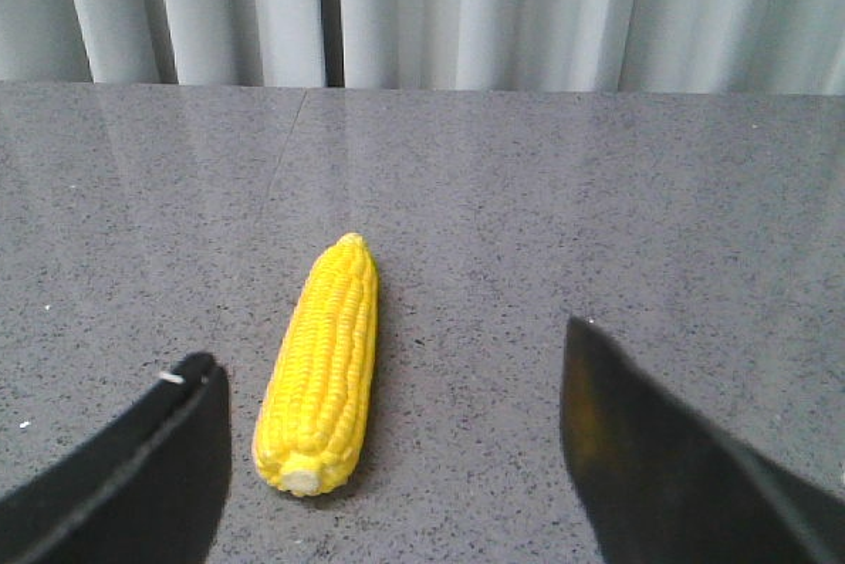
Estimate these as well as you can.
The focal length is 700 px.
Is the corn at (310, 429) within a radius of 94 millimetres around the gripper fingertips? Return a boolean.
False
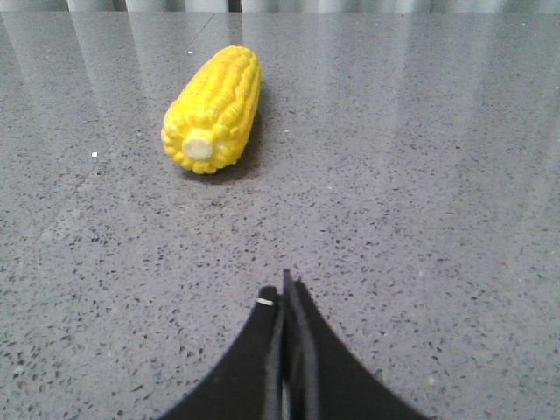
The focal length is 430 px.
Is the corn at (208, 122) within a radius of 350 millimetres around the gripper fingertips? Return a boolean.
True
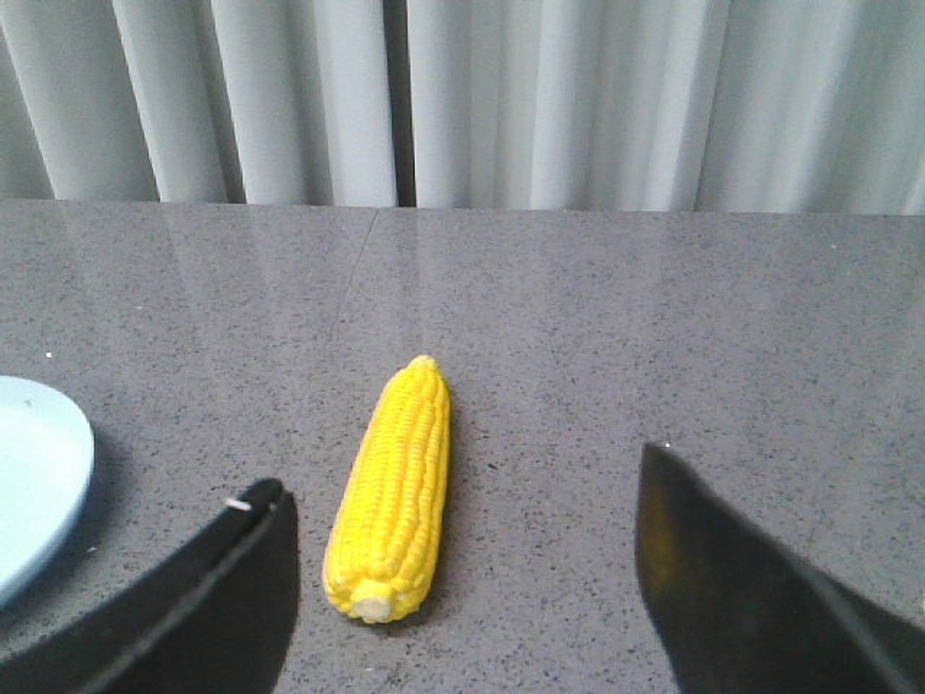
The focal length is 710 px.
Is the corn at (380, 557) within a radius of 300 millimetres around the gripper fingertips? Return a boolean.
True
